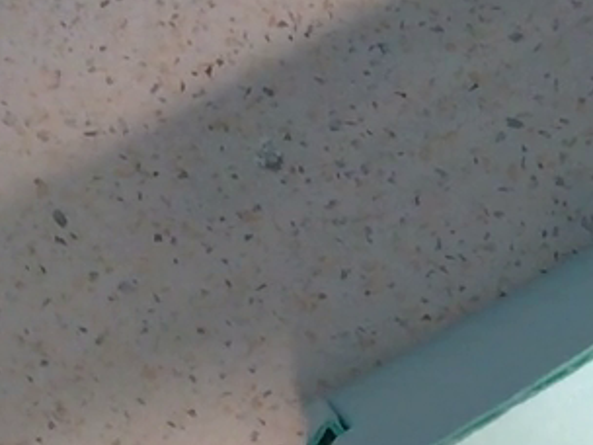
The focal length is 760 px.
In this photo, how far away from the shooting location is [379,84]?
231 mm

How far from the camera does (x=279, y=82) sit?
23.3cm

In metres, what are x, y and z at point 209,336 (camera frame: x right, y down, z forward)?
(-0.025, 0.033, 0.218)

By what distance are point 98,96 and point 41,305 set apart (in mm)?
64

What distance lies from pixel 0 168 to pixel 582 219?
171 mm

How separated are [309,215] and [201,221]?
31 mm

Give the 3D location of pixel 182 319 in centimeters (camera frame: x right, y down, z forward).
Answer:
(-3.3, 2.8, 21.9)

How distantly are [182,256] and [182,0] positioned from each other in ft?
0.255

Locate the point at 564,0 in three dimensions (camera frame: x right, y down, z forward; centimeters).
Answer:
(8.1, -6.6, 23.3)

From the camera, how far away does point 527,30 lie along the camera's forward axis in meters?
0.232

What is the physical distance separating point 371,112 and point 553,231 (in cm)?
6.4

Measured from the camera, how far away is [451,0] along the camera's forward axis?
235 millimetres

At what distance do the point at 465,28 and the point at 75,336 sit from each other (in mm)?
146

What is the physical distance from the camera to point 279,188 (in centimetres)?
22.6

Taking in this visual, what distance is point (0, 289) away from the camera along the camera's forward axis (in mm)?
224

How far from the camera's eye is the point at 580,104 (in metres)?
0.226

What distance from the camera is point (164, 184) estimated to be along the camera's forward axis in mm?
228

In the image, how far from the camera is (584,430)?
0.102 meters
